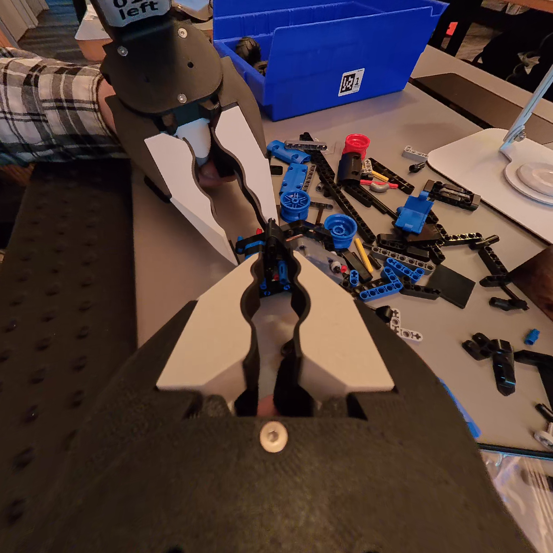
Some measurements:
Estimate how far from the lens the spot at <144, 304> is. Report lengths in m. 0.194m
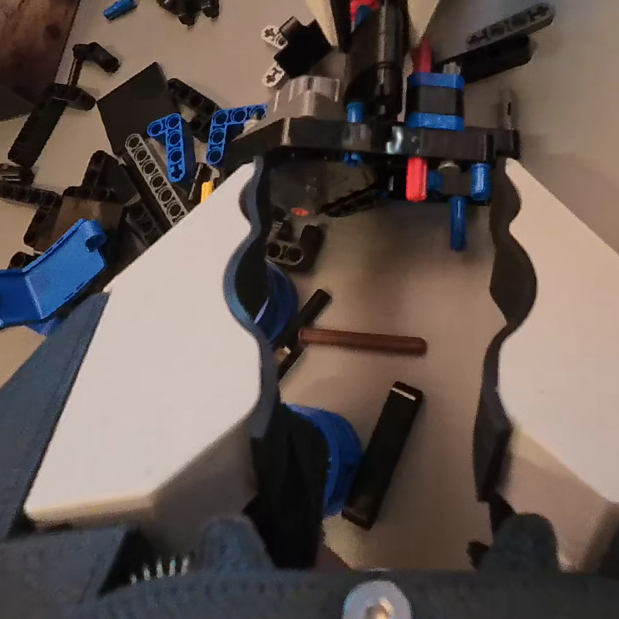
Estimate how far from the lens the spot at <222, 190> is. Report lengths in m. 0.118m
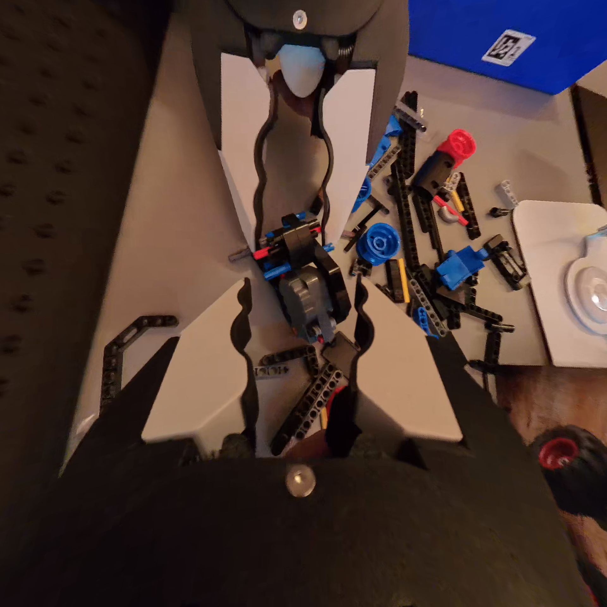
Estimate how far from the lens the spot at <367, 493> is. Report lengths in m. 0.048m
